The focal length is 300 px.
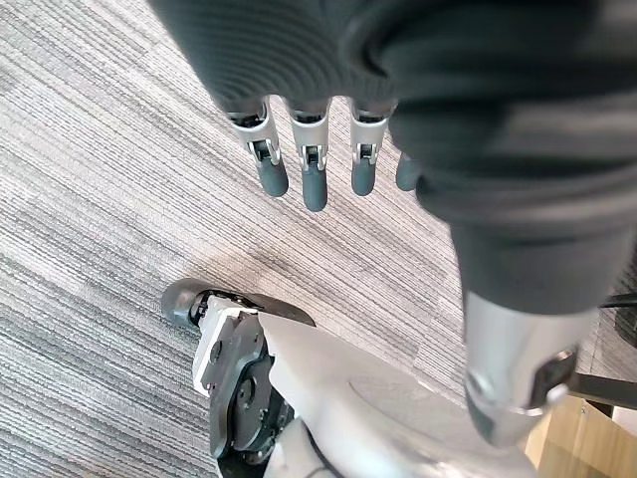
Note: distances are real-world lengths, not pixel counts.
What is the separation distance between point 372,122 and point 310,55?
52 millimetres

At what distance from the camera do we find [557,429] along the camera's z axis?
378mm

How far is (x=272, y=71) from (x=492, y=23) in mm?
51

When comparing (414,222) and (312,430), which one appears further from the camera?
(414,222)

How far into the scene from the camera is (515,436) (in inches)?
2.81

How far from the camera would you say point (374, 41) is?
54mm

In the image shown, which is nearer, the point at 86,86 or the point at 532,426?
the point at 532,426

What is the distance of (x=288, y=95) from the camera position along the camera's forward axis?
8.2cm

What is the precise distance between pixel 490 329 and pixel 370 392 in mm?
43

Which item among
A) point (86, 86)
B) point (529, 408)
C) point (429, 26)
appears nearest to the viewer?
point (429, 26)

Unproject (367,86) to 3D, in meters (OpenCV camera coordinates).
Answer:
(0.010, -0.038, 0.070)

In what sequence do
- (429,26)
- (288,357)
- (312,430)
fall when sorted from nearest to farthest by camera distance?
(429,26)
(312,430)
(288,357)

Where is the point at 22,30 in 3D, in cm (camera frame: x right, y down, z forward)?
(-39.3, -28.1, 37.4)

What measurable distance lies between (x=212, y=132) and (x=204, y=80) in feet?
1.289

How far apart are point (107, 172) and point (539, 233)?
0.476 m

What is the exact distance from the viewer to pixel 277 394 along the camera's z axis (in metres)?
0.124

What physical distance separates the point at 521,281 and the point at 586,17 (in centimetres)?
4.1

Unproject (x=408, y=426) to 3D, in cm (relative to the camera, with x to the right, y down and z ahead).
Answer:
(2.2, 4.8, 8.0)

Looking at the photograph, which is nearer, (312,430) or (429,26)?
(429,26)

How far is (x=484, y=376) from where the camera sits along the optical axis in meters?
0.068

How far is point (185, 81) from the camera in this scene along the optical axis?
0.432 m

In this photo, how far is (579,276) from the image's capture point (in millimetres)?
52

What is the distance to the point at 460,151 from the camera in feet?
0.170
